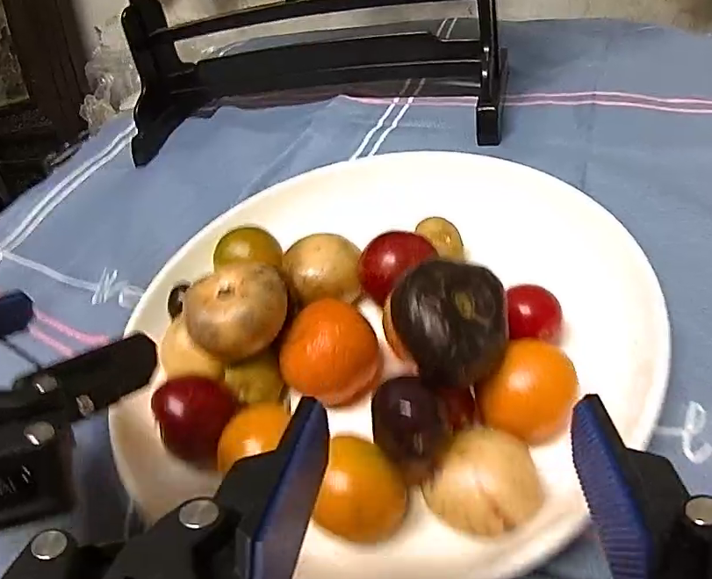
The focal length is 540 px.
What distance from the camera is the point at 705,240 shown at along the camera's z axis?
248 mm

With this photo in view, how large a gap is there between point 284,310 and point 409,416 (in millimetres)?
81

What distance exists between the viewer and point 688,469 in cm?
17.1

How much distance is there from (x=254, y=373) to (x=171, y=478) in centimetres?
6.0

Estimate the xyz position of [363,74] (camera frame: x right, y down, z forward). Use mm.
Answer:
(2, -189, 453)

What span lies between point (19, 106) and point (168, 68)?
1296 millimetres

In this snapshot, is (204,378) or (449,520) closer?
(449,520)

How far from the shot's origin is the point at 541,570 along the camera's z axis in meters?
0.165

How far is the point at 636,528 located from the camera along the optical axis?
0.072 meters

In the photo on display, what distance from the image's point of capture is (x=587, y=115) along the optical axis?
36.7 centimetres

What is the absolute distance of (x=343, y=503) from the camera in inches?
6.82

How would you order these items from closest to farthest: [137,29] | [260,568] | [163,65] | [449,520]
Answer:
[260,568] → [449,520] → [137,29] → [163,65]

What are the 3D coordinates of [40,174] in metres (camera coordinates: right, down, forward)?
(-1.064, -0.359, 1.548)

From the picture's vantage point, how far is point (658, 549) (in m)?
0.066

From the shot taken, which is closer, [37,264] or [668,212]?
[668,212]

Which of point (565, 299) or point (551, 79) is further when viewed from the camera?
point (551, 79)

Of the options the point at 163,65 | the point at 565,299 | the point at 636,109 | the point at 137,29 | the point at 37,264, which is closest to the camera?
the point at 565,299

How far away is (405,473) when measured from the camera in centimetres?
17.7

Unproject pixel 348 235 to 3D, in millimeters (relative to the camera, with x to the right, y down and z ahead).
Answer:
(-4, -32, 320)

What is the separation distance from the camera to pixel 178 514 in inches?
3.27

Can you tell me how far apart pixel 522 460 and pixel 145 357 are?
0.418ft

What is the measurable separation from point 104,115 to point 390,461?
1362mm

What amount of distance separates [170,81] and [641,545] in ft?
1.891
